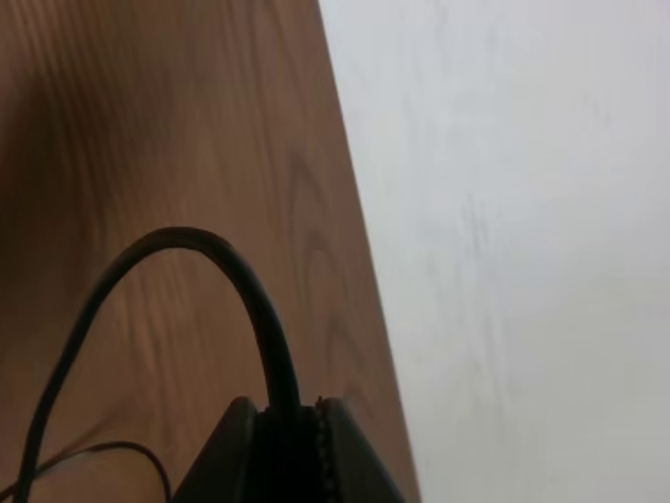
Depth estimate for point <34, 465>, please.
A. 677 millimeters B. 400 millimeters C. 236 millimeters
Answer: B. 400 millimeters
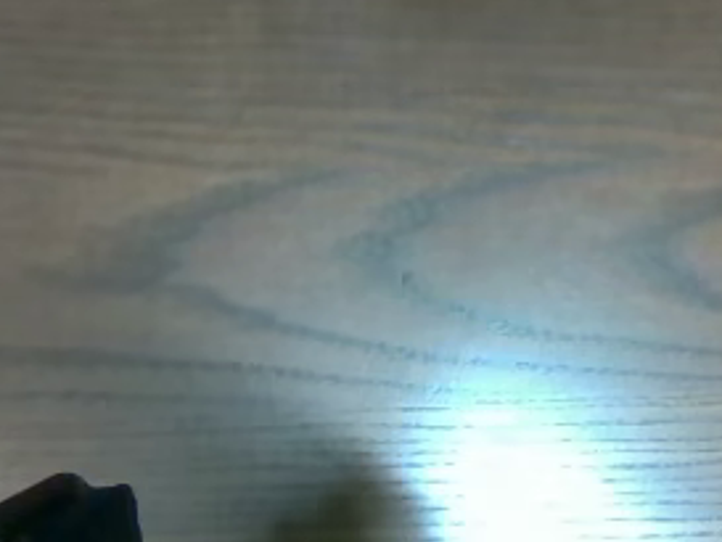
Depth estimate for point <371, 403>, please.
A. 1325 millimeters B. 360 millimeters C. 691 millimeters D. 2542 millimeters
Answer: B. 360 millimeters
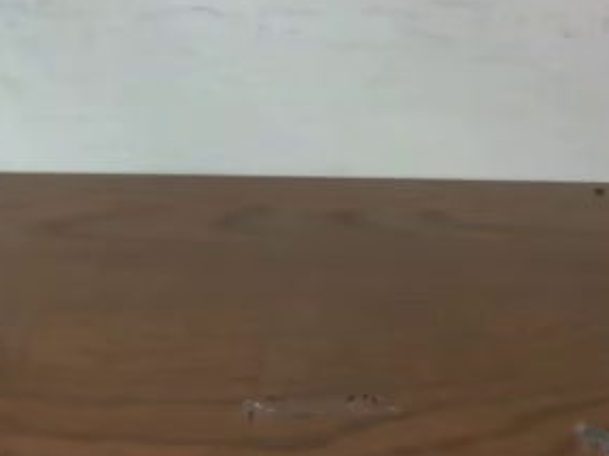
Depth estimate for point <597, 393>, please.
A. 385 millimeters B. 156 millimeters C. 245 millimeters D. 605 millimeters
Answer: A. 385 millimeters
